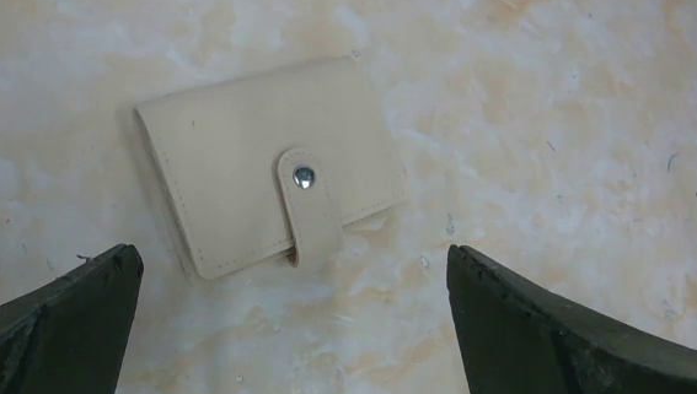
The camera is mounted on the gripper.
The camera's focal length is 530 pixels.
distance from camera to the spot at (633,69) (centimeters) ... 37.1
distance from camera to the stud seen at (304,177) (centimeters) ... 21.6
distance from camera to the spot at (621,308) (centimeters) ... 31.0
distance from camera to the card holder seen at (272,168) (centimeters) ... 21.3
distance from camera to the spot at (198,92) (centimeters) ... 21.0
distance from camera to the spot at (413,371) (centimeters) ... 24.2
